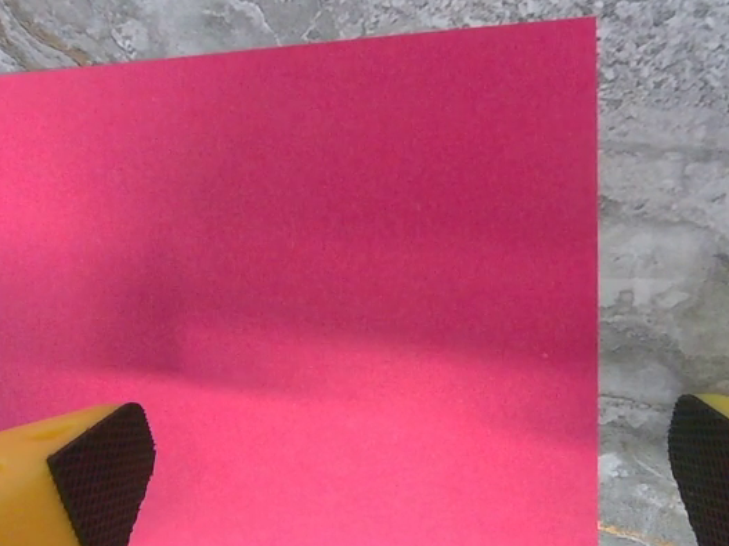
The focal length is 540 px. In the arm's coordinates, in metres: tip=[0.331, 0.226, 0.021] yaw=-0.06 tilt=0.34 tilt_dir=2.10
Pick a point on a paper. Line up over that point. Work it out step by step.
Paper: pixel (316, 252)
Where the gripper would land: (417, 402)
Offset right in the picture ~ -0.019 m
Offset up in the picture ~ 0.029 m
Picture right, in the arm's axes = (cos(yaw), sin(yaw)) = (cos(-0.06), sin(-0.06)) = (0.998, -0.060)
Picture up, in the arm's axes = (-sin(yaw), cos(yaw)) = (0.060, 0.998)
Move = offset right * picture right + offset up * picture up = -0.019 * (0.998, -0.060) + 0.029 * (0.060, 0.998) = (-0.017, 0.030) m
Goal = tip + move = (0.331, 0.226) + (-0.017, 0.030) = (0.314, 0.256) m
Distance to move = sqrt((-0.017)**2 + 0.030**2) = 0.034 m
Lined up before moving (within 0.02 m)? 0.034 >= 0.02, so no
